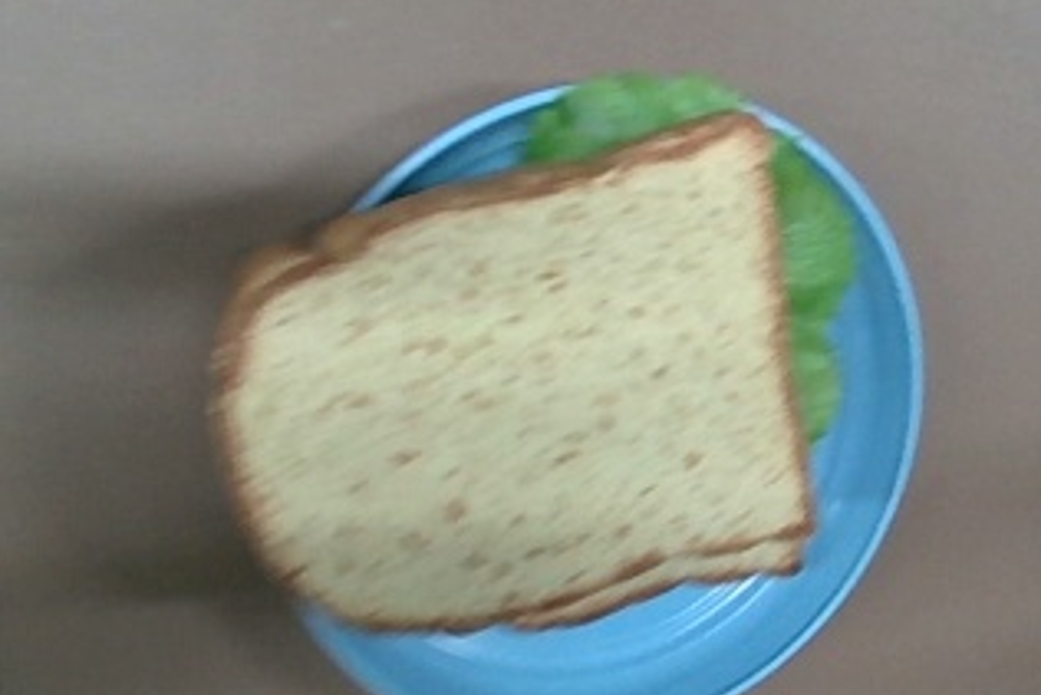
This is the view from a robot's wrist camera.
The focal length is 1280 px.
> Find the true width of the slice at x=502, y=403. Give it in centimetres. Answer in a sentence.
The real-world width of the slice at x=502, y=403 is close to 14.4 cm.
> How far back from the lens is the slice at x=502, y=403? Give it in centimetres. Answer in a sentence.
The distance between the lens and the slice at x=502, y=403 is 32.0 cm.
